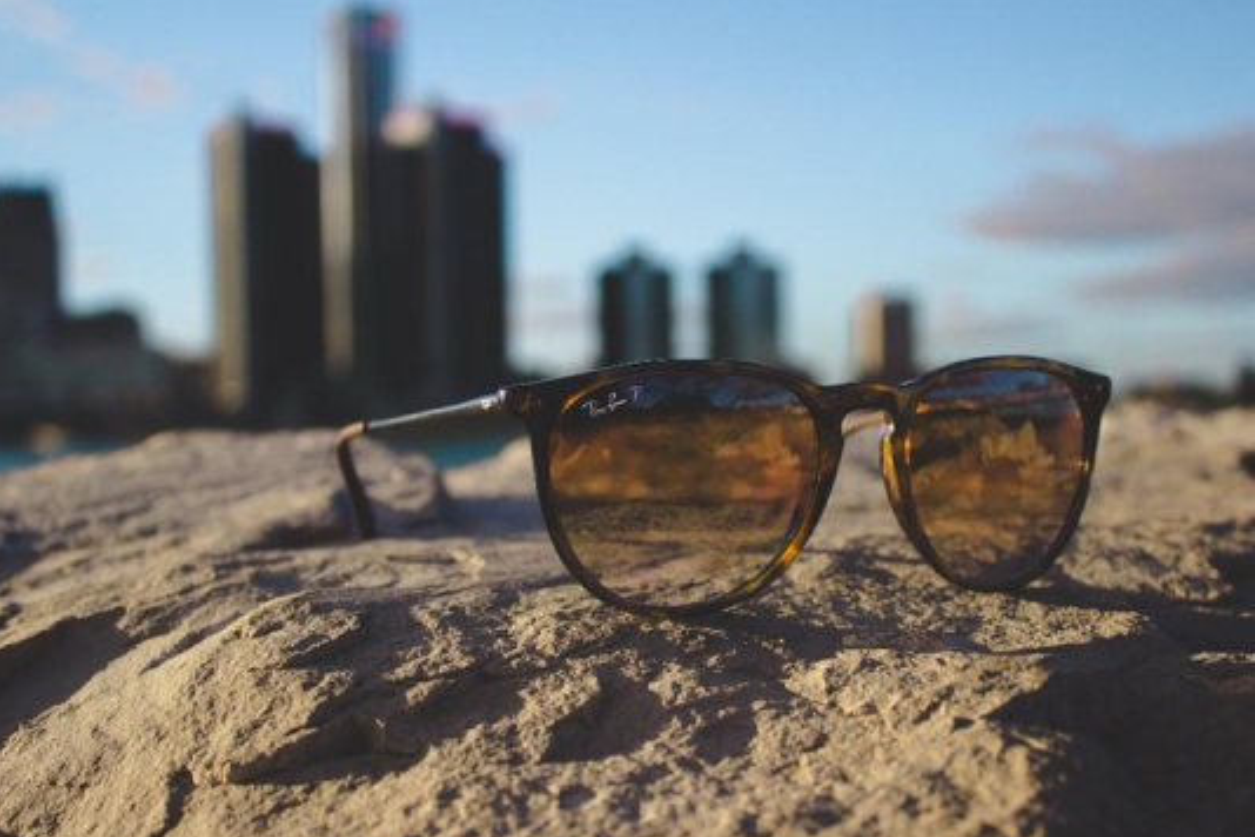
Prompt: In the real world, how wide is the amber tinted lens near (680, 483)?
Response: 5.0 centimeters.

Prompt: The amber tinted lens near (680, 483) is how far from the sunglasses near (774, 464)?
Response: 2.3 centimeters.

